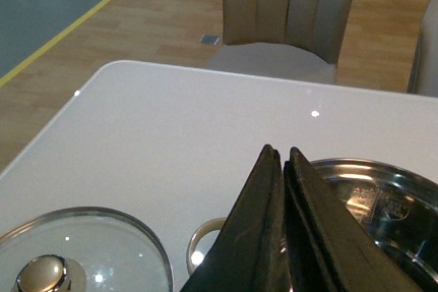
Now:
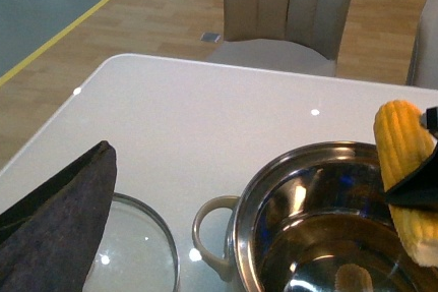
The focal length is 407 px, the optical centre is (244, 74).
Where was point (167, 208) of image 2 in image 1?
[162, 223]
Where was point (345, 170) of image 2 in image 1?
[346, 188]
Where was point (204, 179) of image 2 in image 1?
[201, 193]
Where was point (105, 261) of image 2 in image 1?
[99, 280]
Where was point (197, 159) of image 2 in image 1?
[194, 171]
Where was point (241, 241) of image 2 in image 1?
hidden
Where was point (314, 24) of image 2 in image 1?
[314, 28]
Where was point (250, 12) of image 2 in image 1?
[249, 15]
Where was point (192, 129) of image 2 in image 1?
[189, 140]
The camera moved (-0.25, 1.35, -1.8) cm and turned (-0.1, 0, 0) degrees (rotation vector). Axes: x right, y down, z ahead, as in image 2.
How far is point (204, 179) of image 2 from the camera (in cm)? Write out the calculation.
Same point in image 1: (201, 193)
Lens distortion: small
With the camera's turn undone = (201, 193) rotated by (0.1, 0, 0) degrees = (201, 192)
Shift in y = 192 - 179 = 13 px
Pixels from centre = 192 - 74 = 118 px
Depth = (focal length × move down - pixels from centre × move ahead) / shift = (407 × 1.35 - 118 × (-1.8)) / 13 = (549.45 - (-212.4)) / 13 = 761.85 / 13 = 58.6 cm
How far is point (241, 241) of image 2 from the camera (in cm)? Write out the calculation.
Same point in image 1: hidden, so can't triangulate
Estimated depth ≈ 34.0 cm
